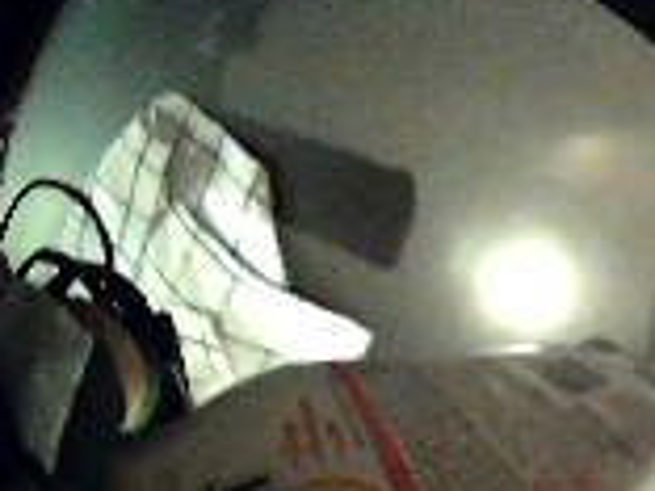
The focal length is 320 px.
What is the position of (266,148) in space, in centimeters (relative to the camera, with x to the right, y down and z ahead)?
(-5.7, -8.3, 28.9)

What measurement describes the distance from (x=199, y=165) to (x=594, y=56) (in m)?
0.395

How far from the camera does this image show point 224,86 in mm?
280

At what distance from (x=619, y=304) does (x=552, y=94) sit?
0.890 ft

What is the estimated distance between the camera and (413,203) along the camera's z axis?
0.282 m

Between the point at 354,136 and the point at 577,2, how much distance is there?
27.1cm

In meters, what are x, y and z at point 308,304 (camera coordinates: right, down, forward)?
(-0.019, 0.055, 0.313)

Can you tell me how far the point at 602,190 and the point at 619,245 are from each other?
0.075m

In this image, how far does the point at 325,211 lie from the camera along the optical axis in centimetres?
29.6

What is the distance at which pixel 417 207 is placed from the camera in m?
0.283

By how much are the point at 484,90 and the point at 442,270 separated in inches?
6.95

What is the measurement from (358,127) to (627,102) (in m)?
0.288

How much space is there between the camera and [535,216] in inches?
10.55

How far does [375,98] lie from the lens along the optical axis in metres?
0.267

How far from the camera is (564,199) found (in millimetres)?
259

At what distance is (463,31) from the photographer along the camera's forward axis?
239 mm

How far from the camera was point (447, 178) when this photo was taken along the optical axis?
27.3 cm

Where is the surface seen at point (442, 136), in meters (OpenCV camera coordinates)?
(0.094, -0.099, 0.265)
